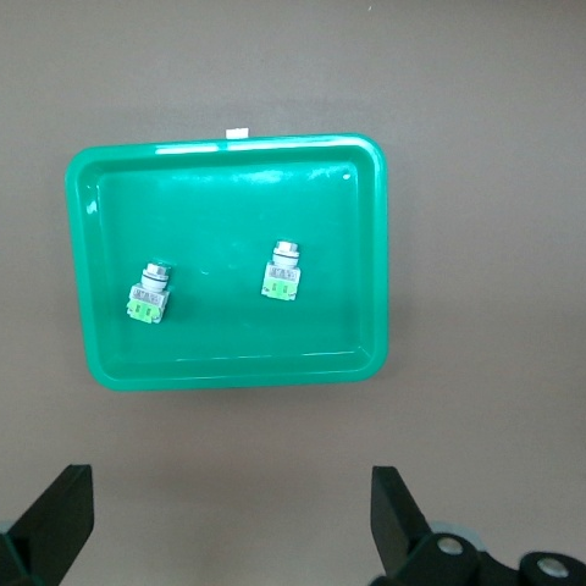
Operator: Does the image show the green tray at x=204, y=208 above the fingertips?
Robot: Yes.
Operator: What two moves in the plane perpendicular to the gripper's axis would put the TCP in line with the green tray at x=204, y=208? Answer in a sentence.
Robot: Aligning the claw with the green tray at x=204, y=208 in the gripper's own frame takes 2.2 in left and 5.1 in up.
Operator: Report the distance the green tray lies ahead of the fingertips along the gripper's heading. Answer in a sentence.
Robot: The remaining forward travel before the fingers are even with the green tray is 14.5 in.
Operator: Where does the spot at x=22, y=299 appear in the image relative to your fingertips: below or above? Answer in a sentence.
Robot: In the image, the spot at x=22, y=299 is above the fingertips.
